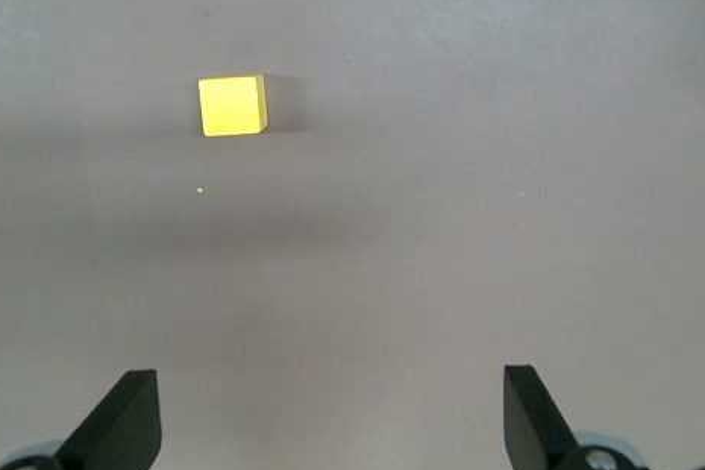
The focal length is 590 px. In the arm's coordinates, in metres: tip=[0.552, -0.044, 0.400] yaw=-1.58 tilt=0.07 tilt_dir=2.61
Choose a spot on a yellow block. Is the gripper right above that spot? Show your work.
Yellow block: at (234, 100)
Where the gripper would land: (369, 153)
Gap right in the picture ~ -0.113 m
Gap up in the picture ~ 0.056 m
Picture right, in the arm's axes = (cos(yaw), sin(yaw)) = (cos(-1.58), sin(-1.58)) = (-0.009, -1.000)
Picture up, in the arm's axes = (-sin(yaw), cos(yaw)) = (1.000, -0.009)
Move = gap right * picture right + gap up * picture up = -0.113 * (-0.009, -1.000) + 0.056 * (1.000, -0.009) = (0.057, 0.112) m
Target = tip + move = (0.552, -0.044) + (0.057, 0.112) = (0.609, 0.068) m
Distance to move = sqrt(0.057**2 + 0.112**2) = 0.126 m
Lined up (within 0.02 m)? 0.126 >= 0.02, so no
